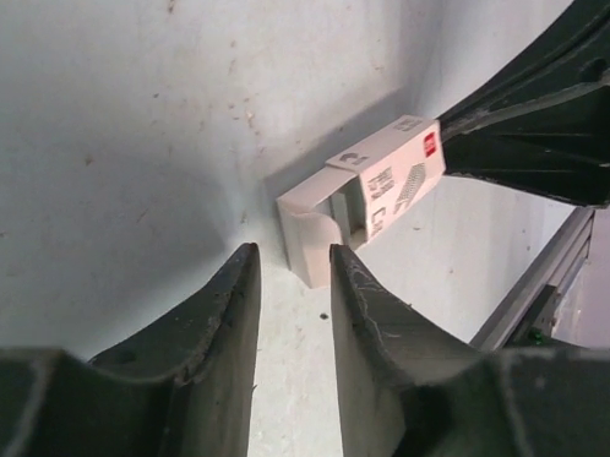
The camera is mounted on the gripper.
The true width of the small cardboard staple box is 3 centimetres.
